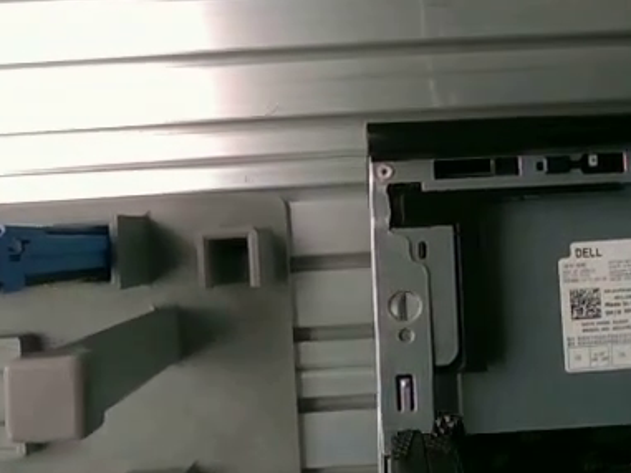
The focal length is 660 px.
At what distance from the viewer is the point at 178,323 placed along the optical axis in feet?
1.230

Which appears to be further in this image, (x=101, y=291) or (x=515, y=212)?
(x=101, y=291)

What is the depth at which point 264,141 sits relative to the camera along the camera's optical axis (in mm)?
374

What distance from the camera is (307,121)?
0.371m

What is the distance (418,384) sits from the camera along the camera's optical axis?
0.658 ft

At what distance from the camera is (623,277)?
0.206m

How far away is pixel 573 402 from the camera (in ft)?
0.686

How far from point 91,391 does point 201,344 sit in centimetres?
13.2

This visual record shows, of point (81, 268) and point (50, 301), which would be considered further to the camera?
point (50, 301)

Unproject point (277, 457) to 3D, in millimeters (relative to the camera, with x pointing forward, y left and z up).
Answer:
(373, 20, -122)

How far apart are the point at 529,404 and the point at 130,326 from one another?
0.186 m

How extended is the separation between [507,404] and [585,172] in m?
0.079

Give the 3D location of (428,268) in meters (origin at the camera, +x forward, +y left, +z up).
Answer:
(0.199, -0.035, -0.010)

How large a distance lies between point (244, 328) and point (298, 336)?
1.22 inches

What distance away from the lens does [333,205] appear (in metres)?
0.371

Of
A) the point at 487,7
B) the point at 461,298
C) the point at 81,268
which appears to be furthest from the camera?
the point at 487,7

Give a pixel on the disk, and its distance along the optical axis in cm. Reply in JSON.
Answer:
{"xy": [12, 260], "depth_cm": 25.3}

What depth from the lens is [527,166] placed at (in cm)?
19.9
